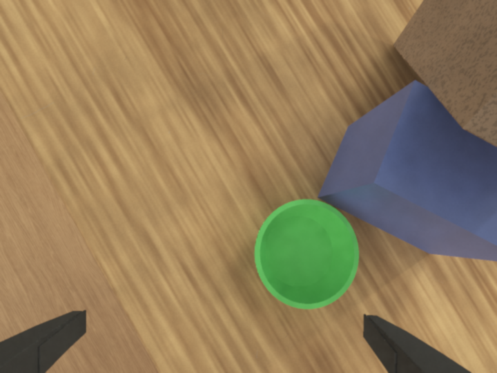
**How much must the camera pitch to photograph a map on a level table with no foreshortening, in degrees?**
11

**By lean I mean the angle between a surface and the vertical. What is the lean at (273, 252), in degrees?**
90

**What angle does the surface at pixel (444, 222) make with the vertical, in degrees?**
1

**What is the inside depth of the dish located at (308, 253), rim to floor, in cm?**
1.7

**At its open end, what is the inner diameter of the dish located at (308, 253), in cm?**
5.7

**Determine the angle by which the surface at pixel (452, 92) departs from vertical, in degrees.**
0

